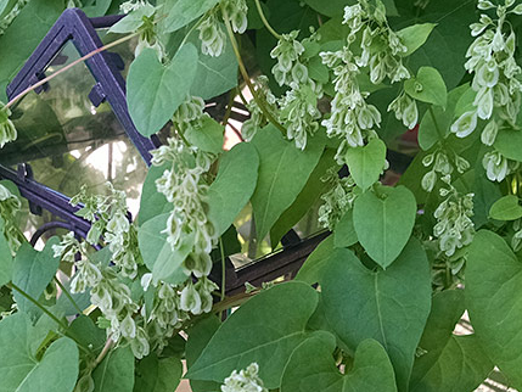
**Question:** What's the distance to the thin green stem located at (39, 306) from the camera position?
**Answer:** About 42.9 cm from the camera.

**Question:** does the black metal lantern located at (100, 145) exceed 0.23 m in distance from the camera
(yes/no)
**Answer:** yes

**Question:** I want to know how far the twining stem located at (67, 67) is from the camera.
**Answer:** 43.9 cm.

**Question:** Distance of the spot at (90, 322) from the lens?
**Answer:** Looks like 45.9 cm.

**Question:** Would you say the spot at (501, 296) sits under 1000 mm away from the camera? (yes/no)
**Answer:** yes

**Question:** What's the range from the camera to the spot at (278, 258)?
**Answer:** 47.8 cm.

